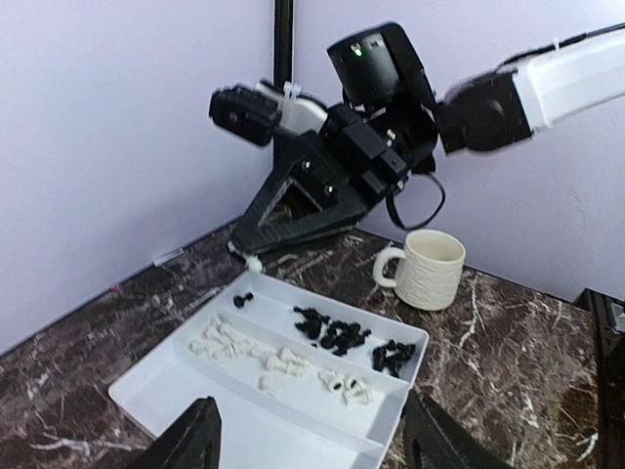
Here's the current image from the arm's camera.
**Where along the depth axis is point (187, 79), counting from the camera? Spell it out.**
Fifty-two centimetres.

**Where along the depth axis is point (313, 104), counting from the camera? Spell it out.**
Twenty-four centimetres.

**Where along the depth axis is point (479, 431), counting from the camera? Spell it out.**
Twenty-nine centimetres.

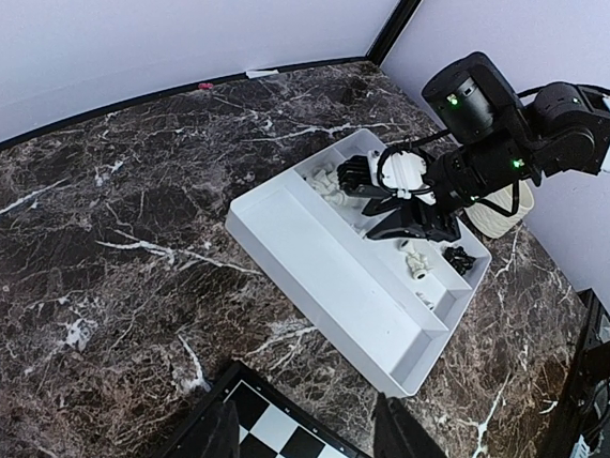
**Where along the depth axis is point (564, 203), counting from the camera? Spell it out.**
Sixty-two centimetres.

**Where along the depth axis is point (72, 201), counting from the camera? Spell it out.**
Thirty-three centimetres.

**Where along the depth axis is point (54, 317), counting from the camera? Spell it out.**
Twenty-seven centimetres.

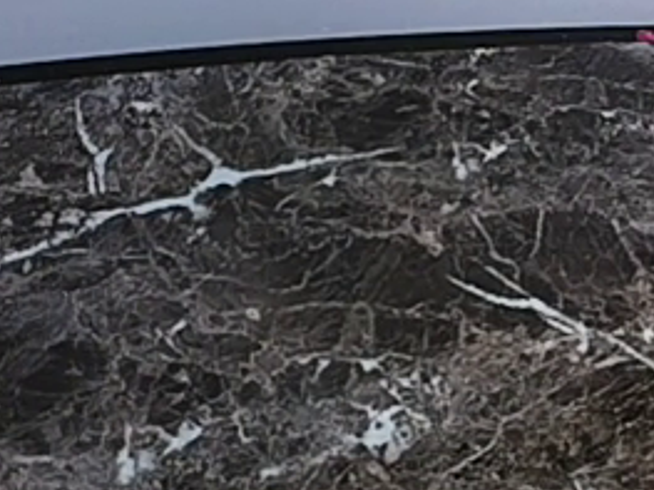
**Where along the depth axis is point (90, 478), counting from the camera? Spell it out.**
Thirty-five centimetres.

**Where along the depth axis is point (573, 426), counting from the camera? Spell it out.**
Forty centimetres.

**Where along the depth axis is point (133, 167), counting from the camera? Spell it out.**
Forty-five centimetres.

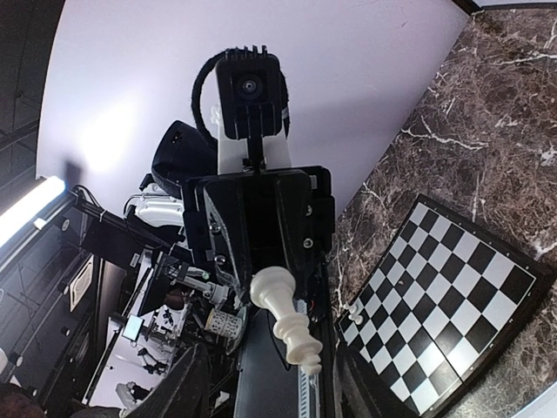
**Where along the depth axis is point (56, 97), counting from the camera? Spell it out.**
Sixty-eight centimetres.

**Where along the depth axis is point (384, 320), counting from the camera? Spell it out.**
Forty centimetres.

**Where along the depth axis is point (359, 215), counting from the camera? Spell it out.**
Sixty-six centimetres.

